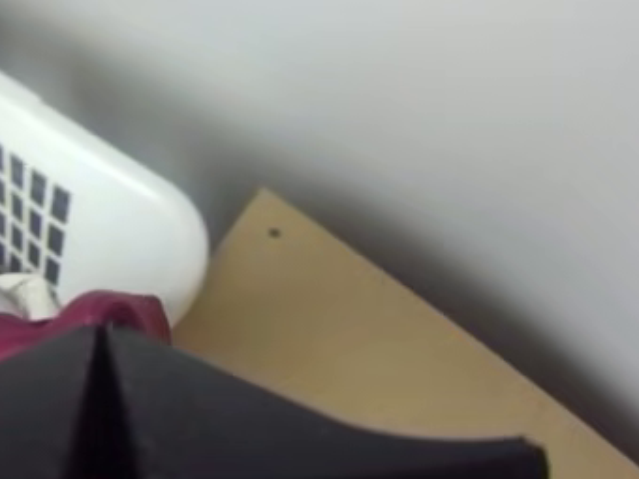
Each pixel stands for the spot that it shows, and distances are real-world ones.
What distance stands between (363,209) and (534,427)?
0.818ft

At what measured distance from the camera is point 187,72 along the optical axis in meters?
0.572

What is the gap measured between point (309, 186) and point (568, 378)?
32.9 cm

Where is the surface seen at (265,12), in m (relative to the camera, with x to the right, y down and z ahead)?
(-0.037, -0.181, 0.499)

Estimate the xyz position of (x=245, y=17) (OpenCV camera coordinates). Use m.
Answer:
(-0.056, -0.182, 0.512)

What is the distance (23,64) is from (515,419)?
61.3cm

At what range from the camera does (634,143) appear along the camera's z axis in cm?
44.3

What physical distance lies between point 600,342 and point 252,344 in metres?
0.363

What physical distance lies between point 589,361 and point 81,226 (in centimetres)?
48.3

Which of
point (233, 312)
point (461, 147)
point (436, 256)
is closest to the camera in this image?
point (233, 312)

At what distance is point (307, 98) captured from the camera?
54.0 centimetres

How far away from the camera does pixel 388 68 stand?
0.491 meters

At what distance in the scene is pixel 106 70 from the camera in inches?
24.08

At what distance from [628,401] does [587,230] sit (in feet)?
0.715

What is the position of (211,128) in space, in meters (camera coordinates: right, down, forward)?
(-0.102, -0.106, 0.607)

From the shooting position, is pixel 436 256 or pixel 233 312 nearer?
pixel 233 312

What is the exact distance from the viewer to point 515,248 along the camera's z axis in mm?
549

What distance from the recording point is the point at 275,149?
1.931 feet

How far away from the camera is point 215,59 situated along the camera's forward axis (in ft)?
1.809

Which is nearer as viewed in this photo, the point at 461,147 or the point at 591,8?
the point at 591,8

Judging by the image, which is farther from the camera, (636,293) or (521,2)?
(636,293)

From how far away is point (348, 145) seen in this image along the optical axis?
55.4 centimetres

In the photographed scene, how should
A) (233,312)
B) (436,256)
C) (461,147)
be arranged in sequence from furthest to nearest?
(436,256)
(461,147)
(233,312)
